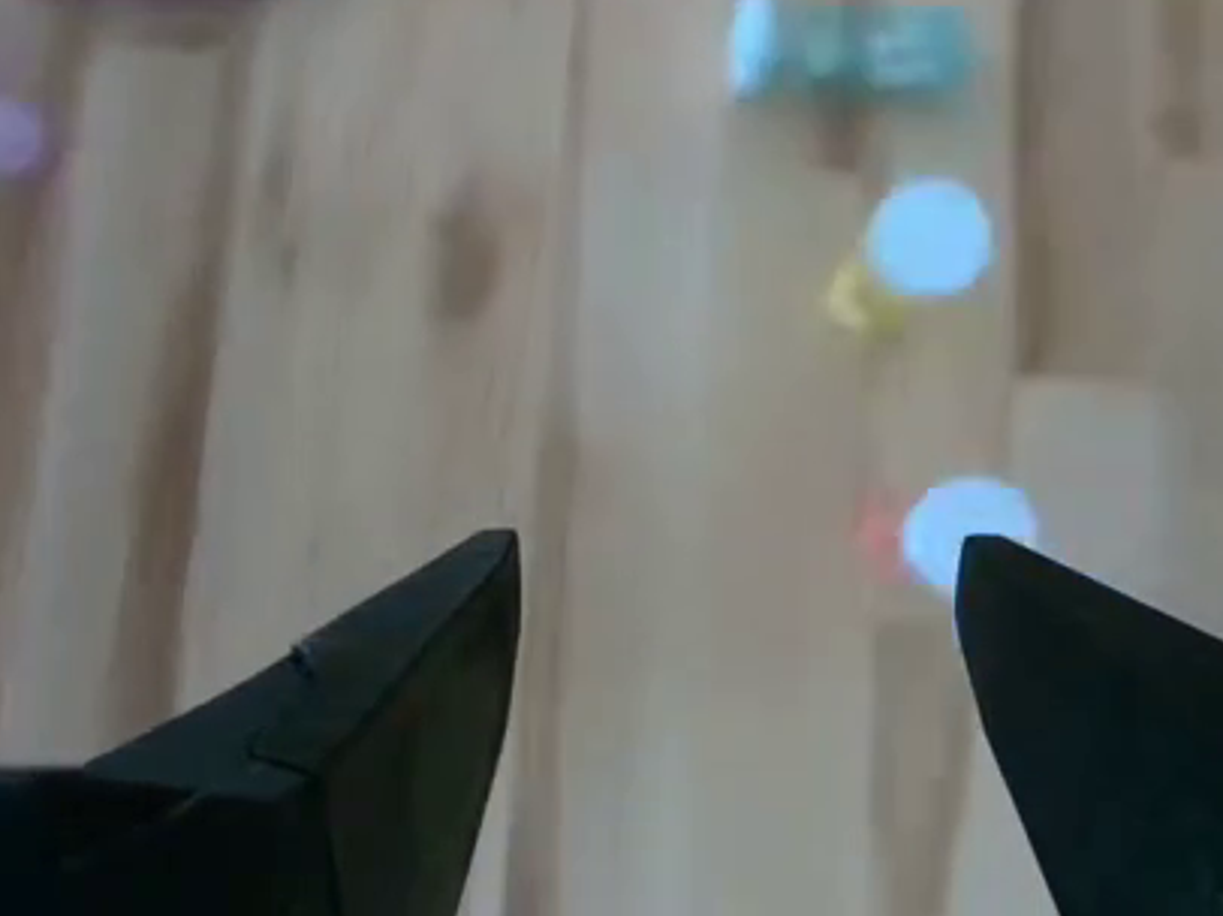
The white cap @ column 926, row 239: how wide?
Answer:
Roughly 28 mm.
